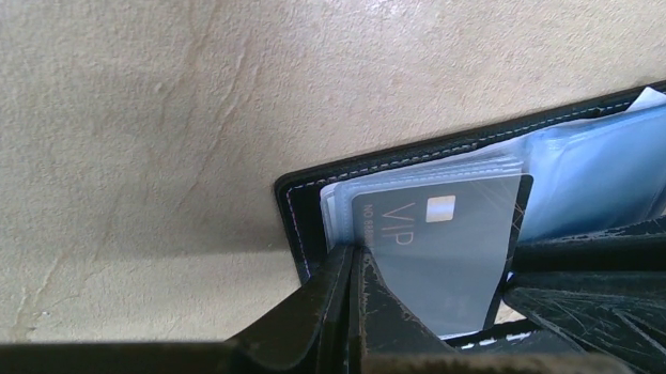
Operator: Which way should the camera turn, left or right, for the grey credit card at column 437, row 229 to still be visible after whatever is at the centre of the current view has left the frame?
Robot: right
Operator: Should someone behind the camera, looking the same way, grab the grey credit card at column 437, row 229 with their left or right hand to avoid reaching across their body?
Robot: right
